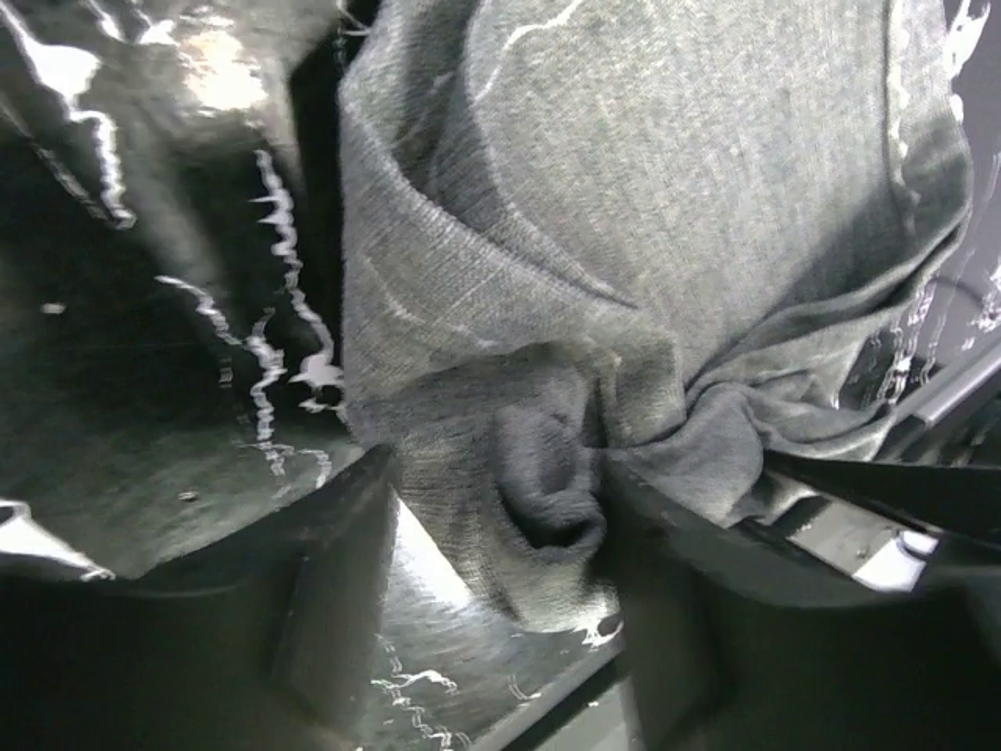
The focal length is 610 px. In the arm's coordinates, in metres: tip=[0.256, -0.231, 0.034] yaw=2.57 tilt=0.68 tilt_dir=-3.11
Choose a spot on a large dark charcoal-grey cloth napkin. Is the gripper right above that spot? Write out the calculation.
Large dark charcoal-grey cloth napkin: pixel (637, 222)
Spot straight below the gripper: (495, 460)
Error right in the image ≈ 0.060 m
Error up in the image ≈ 0.047 m
Image right, in the arm's axes = (cos(yaw), sin(yaw)) = (cos(2.57), sin(2.57)) = (-0.841, 0.541)
Image up, in the arm's axes = (-sin(yaw), cos(yaw)) = (-0.541, -0.841)
Move = error right × image right + error up × image up = 0.060 × (-0.841, 0.541) + 0.047 × (-0.541, -0.841) = (-0.076, -0.007) m
Goal = tip + move = (0.256, -0.231) + (-0.076, -0.007) = (0.180, -0.238) m
Distance to move = √((-0.076)² + (-0.007)²) = 0.076 m
Lined up (within 0.02 m)? 0.076 ≥ 0.02, so no
